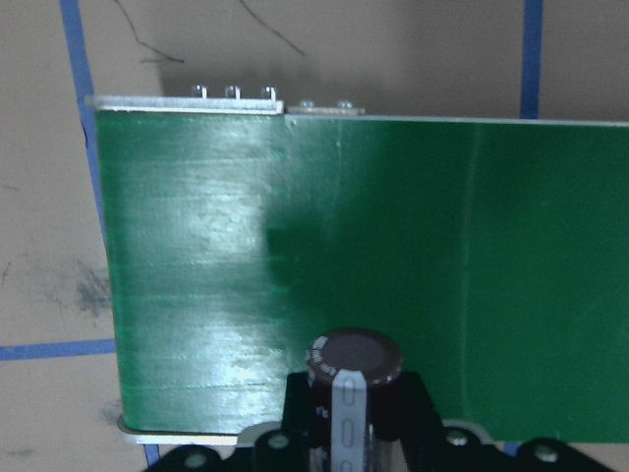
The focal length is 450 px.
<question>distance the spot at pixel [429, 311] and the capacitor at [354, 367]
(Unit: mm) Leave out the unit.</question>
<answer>81</answer>
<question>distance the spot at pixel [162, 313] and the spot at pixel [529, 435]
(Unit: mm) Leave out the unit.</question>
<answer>184</answer>
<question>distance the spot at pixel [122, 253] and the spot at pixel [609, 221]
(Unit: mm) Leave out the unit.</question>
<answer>213</answer>
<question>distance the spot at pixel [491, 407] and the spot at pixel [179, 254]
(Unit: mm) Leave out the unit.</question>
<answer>162</answer>
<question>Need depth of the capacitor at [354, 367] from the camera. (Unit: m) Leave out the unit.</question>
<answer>0.136</answer>
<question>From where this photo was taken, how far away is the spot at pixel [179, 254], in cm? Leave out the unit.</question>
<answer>20.0</answer>
